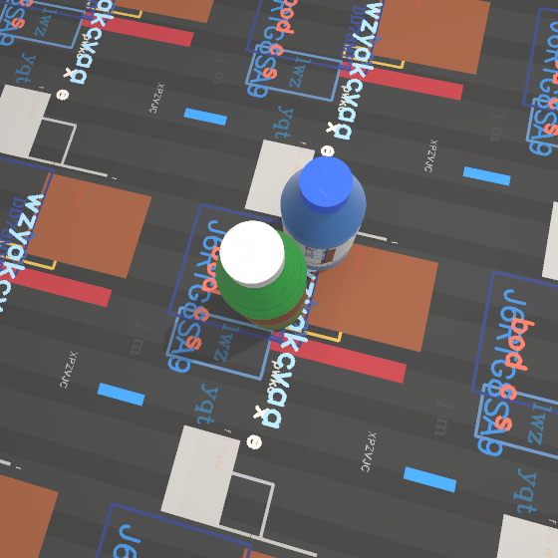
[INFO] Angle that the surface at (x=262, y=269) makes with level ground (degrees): 0
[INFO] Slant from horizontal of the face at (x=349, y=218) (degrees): 59
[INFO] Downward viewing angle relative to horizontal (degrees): 79
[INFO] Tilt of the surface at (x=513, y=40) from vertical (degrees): 90
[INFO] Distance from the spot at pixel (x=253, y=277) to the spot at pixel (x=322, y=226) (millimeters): 81
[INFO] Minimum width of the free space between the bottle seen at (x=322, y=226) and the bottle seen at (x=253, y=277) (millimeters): 8
